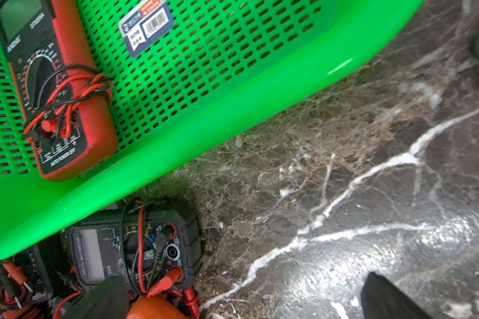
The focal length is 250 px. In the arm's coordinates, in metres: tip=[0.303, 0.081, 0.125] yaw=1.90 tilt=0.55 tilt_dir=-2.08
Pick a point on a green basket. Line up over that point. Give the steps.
Green basket: pixel (217, 125)
Spot straight below the gripper: (298, 206)
Gap right in the image ~ -0.018 m
Gap up in the image ~ 0.059 m
Image right, in the arm's axes = (cos(yaw), sin(yaw)) = (cos(1.90), sin(1.90)) = (-0.323, 0.946)
Image up, in the arm's axes = (-sin(yaw), cos(yaw)) = (-0.946, -0.323)
Move = gap right * image right + gap up * image up = -0.018 * (-0.323, 0.946) + 0.059 * (-0.946, -0.323) = (-0.050, -0.036) m
New position = tip + move = (0.303, 0.081) + (-0.050, -0.036) = (0.253, 0.045) m
Length of the move = sqrt((-0.050)**2 + (-0.036)**2) = 0.062 m
Already lined up (within 0.02 m)? 0.062 >= 0.02, so no
